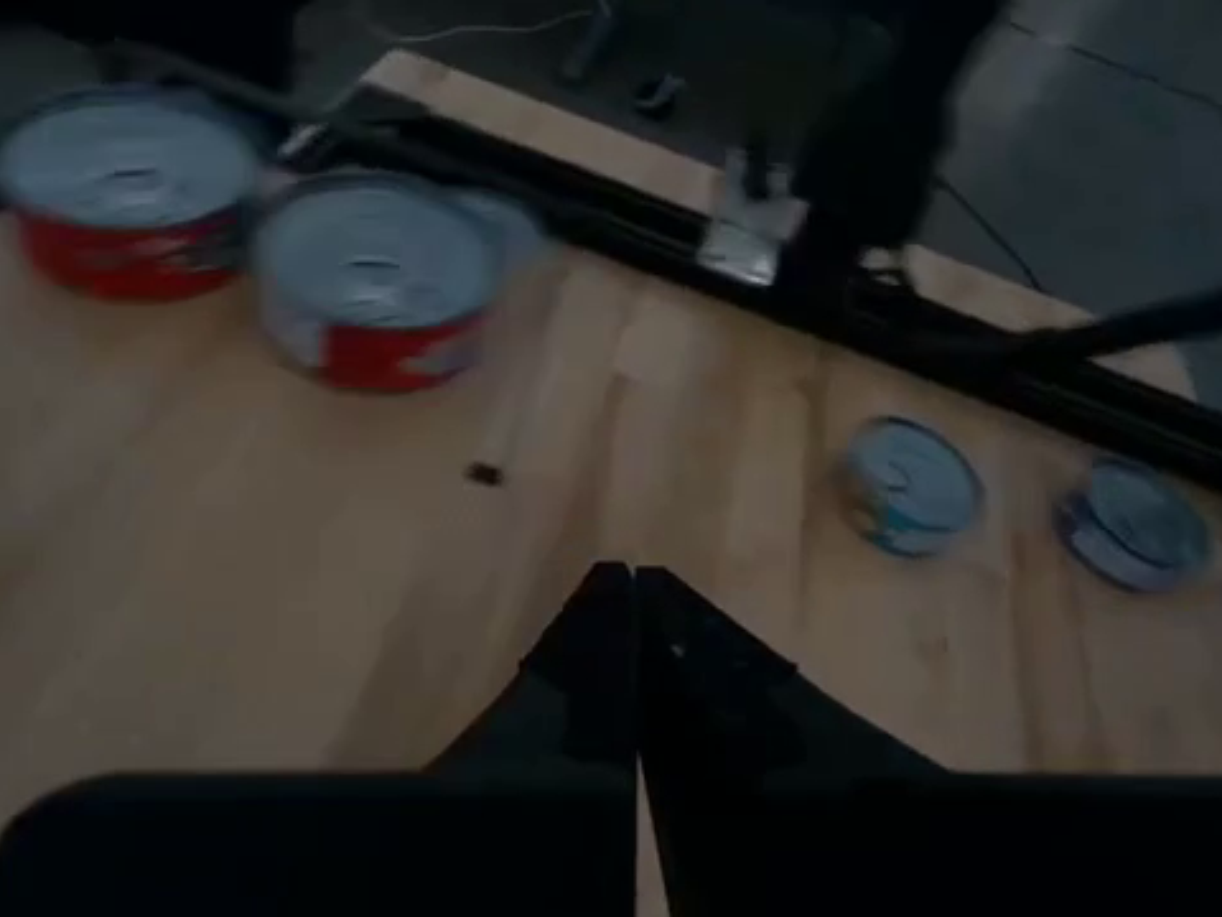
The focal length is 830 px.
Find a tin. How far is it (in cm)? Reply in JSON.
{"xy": [372, 253], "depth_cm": 28.4}
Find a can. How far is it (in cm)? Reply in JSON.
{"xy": [123, 166], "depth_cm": 28.0}
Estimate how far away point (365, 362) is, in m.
0.274
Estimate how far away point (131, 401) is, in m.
0.261
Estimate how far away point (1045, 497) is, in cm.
56.8
